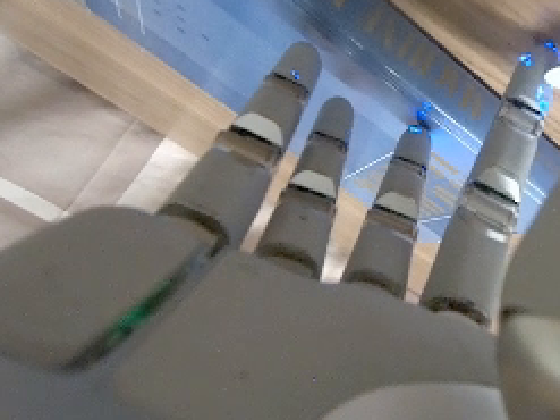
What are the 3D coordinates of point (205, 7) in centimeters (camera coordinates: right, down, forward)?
(-2.9, -7.8, 22.5)

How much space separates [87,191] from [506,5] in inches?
22.31

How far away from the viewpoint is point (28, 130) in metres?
0.654

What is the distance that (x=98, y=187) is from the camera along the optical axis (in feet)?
2.113

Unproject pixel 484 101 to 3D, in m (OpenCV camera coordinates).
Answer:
(0.078, -0.039, 0.181)

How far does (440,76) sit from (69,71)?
52.8 centimetres

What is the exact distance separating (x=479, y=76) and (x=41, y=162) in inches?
22.19

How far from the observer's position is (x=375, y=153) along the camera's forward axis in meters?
0.241

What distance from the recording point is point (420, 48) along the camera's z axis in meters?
0.179

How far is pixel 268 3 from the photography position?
0.189 m

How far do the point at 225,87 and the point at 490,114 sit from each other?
16.2 cm

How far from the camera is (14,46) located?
2.186 ft

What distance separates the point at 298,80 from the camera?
5.94 inches

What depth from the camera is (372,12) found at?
6.98 inches

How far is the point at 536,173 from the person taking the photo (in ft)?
0.594

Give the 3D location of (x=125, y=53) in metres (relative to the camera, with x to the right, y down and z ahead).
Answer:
(-0.112, -0.114, 0.440)
